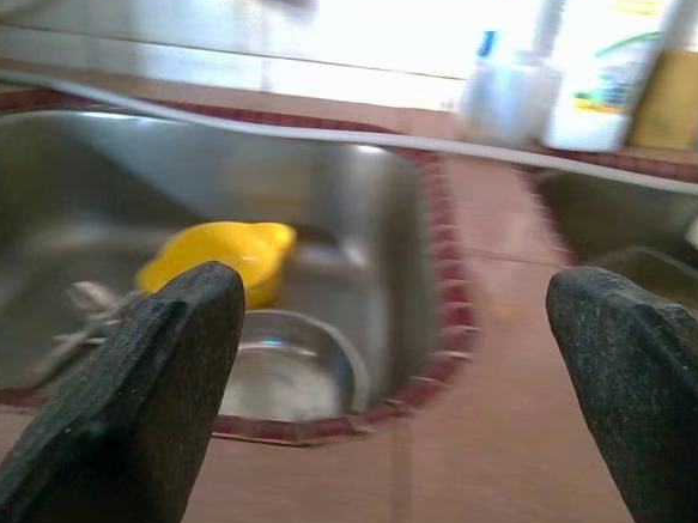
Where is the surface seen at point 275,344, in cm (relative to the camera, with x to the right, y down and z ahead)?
(-6.3, 7.1, 42.2)

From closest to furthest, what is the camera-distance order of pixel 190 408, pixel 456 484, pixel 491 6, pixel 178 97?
1. pixel 190 408
2. pixel 456 484
3. pixel 491 6
4. pixel 178 97

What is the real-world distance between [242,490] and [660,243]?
474 millimetres

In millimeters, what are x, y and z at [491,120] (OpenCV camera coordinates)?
(123, -122, 410)

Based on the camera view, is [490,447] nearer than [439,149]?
Yes

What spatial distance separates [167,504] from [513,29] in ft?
1.34

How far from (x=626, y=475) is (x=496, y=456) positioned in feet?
0.38

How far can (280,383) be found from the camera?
399 mm

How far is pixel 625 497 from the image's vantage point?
77 mm

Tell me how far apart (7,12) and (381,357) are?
50.7cm

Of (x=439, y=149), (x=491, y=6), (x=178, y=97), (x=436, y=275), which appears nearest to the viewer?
(x=436, y=275)

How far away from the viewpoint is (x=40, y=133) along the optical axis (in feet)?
1.48

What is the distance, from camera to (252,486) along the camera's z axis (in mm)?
166

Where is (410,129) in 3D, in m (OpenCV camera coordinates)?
(0.059, -0.128, 0.463)

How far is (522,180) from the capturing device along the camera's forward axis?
0.39 meters

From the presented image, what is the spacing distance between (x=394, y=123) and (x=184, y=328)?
0.43 meters

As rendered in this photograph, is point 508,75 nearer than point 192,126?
Yes

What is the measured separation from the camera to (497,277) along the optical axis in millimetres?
281

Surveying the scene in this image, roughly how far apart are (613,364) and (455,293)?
0.19m

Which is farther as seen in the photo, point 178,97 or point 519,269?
point 178,97

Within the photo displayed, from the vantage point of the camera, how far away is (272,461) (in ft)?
0.57

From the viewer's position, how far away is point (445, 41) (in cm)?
47.9

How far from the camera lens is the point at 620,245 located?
0.48m
